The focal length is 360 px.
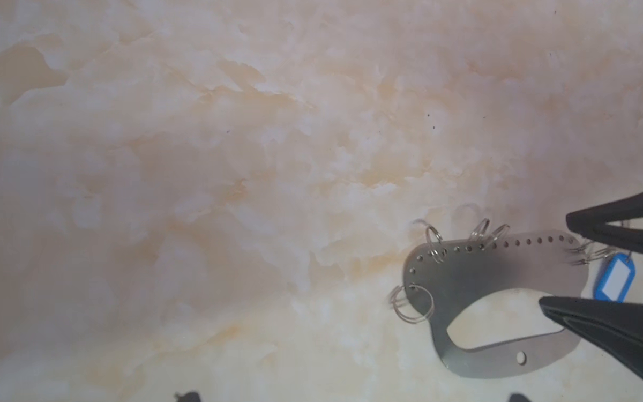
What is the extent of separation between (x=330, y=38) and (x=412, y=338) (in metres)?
0.196

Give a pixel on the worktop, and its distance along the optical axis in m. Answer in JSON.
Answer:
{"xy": [182, 109], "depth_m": 0.220}

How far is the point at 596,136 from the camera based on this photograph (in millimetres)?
290

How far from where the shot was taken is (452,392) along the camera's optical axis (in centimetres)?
21.1

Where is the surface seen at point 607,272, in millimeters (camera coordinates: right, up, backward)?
(217, -50, -255)

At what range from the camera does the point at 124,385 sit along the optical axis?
180 mm

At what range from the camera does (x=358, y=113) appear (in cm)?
24.5

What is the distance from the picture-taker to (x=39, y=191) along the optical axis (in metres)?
0.194

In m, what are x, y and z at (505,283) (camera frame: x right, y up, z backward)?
(0.127, -0.053, -0.237)

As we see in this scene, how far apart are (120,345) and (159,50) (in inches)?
6.18

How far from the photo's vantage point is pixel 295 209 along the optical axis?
219mm

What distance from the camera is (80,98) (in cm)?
21.0

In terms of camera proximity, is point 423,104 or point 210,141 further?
point 423,104

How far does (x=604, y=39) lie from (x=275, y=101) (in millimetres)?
322

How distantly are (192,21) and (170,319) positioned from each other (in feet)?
0.554

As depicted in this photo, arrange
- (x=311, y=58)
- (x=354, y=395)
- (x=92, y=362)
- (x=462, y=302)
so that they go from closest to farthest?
(x=92, y=362) → (x=354, y=395) → (x=462, y=302) → (x=311, y=58)

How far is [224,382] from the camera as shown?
0.619ft

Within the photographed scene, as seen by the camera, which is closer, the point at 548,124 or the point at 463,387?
the point at 463,387
